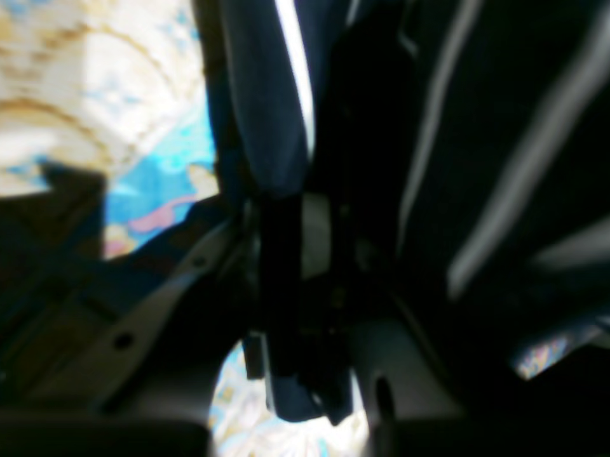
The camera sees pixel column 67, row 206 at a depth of 10.1 cm.
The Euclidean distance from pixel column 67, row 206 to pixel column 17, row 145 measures 2.0 cm.
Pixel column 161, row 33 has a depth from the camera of 10.8 cm.
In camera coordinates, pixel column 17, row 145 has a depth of 9.3 cm.
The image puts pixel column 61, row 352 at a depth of 10.4 cm.
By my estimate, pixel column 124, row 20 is 10.2 cm from the camera.
